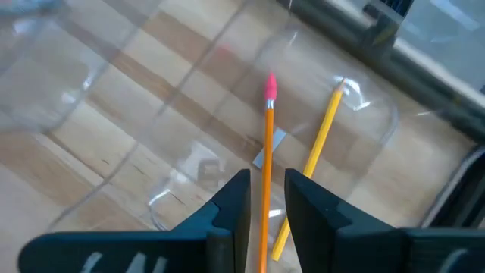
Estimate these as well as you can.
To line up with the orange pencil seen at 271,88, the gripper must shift right.
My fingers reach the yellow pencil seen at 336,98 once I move 72mm right, 8mm up and 134mm forward.
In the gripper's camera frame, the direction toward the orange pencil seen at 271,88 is up.
